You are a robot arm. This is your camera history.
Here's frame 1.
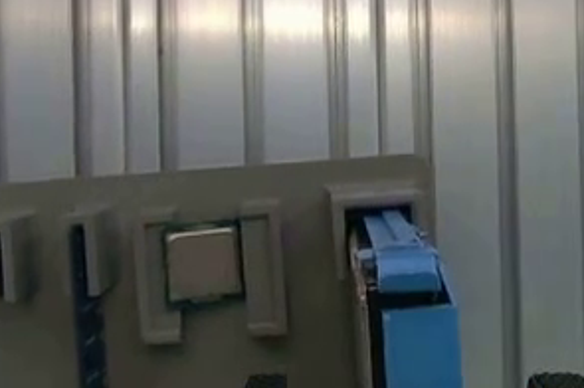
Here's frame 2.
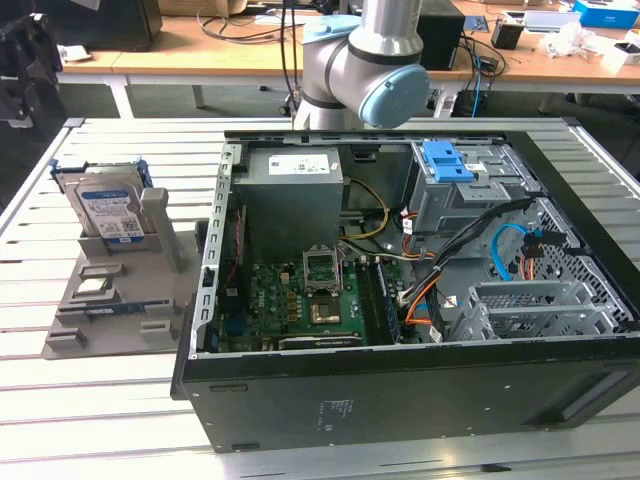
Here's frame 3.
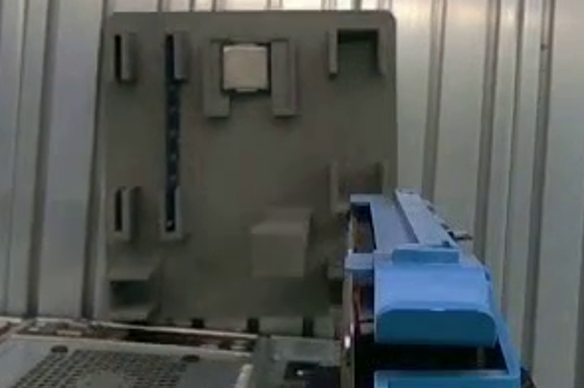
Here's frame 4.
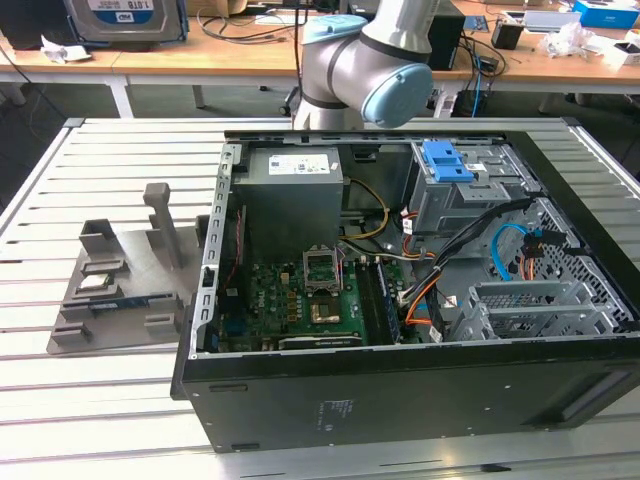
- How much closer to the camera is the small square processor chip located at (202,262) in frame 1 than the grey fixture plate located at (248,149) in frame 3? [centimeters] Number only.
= 20.9
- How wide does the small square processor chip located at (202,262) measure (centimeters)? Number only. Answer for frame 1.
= 3.1
